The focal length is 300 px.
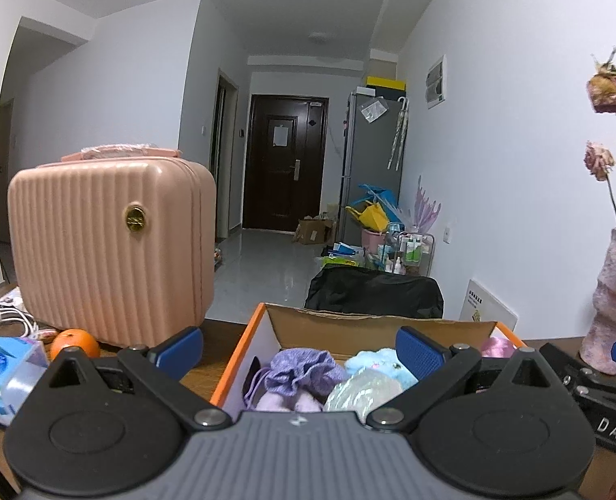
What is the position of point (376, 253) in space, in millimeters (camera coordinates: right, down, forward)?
(555, 30, 2438)

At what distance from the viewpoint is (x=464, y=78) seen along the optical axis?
4.444ft

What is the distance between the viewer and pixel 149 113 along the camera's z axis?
7.231ft

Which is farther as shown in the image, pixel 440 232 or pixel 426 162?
pixel 426 162

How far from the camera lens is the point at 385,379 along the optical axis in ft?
0.652

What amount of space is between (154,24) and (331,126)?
293.1 cm

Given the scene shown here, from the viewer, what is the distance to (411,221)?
231.2cm

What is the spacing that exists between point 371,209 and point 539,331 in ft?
5.996

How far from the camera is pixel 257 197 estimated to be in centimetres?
459.8

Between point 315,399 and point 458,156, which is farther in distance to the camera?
point 458,156

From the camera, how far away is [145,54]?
205.3 cm

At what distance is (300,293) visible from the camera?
2.473 metres

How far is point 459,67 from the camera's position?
1.400 metres

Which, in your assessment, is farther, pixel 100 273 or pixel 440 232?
pixel 440 232

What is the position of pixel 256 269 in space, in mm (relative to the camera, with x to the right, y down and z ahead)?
(-507, 192, 2941)

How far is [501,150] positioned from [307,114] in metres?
3.664

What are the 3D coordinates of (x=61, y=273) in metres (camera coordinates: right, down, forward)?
(-0.306, 0.028, 0.284)

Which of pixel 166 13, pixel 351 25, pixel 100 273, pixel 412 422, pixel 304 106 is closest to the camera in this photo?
pixel 412 422

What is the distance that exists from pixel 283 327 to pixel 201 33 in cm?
296.0

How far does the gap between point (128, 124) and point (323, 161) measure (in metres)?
2.883

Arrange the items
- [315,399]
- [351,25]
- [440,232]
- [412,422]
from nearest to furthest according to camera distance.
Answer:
[412,422]
[315,399]
[440,232]
[351,25]

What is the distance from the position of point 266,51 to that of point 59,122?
2.910m

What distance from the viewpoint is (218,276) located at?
2.655m
